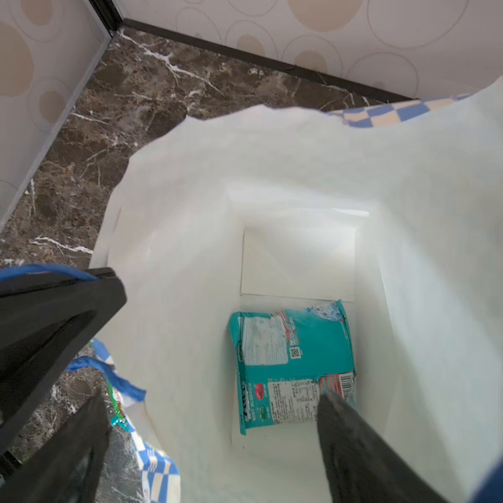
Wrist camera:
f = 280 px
Input: Does reaching the teal packet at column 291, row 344 mean moving the hand left or right?
Output: Right
Input: The teal packet: how far in front of the fingers, along the direction the hand points?
Output: 202 mm
